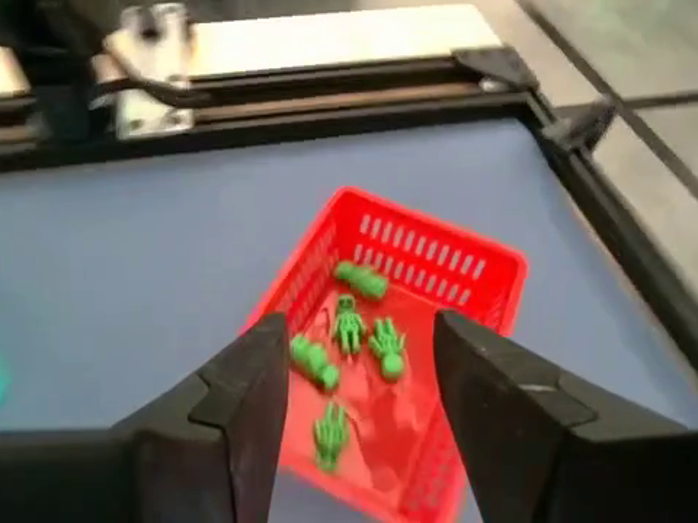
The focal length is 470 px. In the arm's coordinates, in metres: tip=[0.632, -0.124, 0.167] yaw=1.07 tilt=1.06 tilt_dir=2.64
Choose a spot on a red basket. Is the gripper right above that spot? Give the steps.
Red basket: at (432, 269)
Going straight down, the gripper lands at: (332, 487)
Offset right in the picture ≈ 0.062 m
Offset up in the picture ≈ 0.125 m
Picture right, in the arm's axes = (cos(yaw), sin(yaw)) = (cos(1.07), sin(1.07)) = (0.480, 0.877)
Picture up, in the arm's axes = (-sin(yaw), cos(yaw)) = (-0.877, 0.480)
Move = offset right * picture right + offset up * picture up = 0.062 * (0.480, 0.877) + 0.125 * (-0.877, 0.480) = (-0.080, 0.114) m
Target = tip + move = (0.632, -0.124) + (-0.080, 0.114) = (0.552, -0.010) m
Distance to move = sqrt((-0.080)^2 + 0.114^2) = 0.139 m
Lined up (within 0.02 m)? 0.139 >= 0.02, so no
